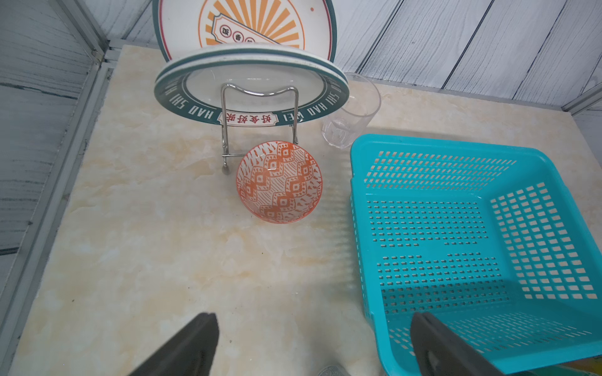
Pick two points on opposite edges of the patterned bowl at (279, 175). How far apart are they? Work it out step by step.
True size ≈ 11.6 cm
Edges: (236, 182), (322, 182)
Size in pixels = 322 − 236 = 86 px
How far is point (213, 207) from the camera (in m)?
0.307
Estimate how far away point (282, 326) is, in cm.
27.4
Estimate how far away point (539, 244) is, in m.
0.334
